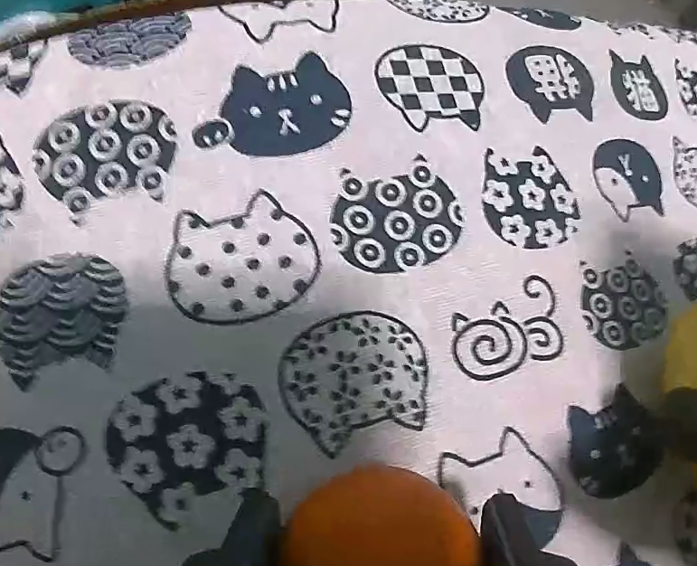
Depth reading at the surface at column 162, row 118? 15.1 centimeters.
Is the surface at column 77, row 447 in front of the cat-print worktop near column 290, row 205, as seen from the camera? Yes.
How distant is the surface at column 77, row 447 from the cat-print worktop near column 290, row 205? 8.7 centimeters.
